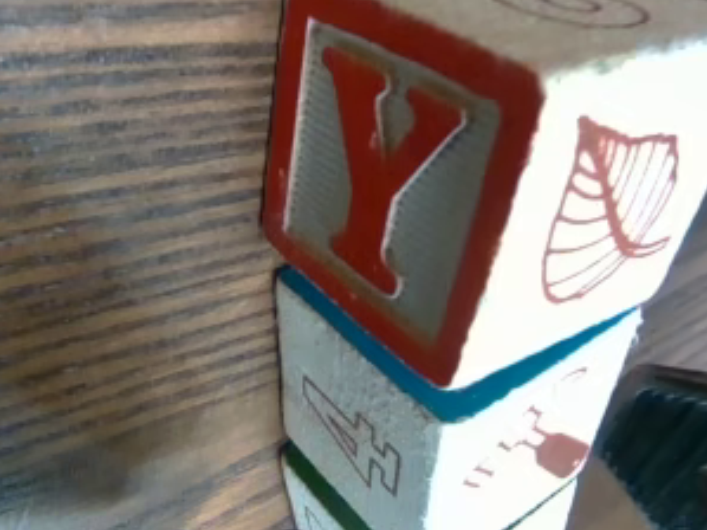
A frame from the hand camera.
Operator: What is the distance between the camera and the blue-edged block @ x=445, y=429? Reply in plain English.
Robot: Looking through the camera, the blue-edged block @ x=445, y=429 is about 75 millimetres away.
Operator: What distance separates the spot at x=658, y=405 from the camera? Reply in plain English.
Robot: The spot at x=658, y=405 is at a depth of 131 millimetres.
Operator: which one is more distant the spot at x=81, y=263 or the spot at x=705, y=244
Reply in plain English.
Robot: Of the spot at x=81, y=263 and the spot at x=705, y=244, the one sitting further away is the spot at x=705, y=244.
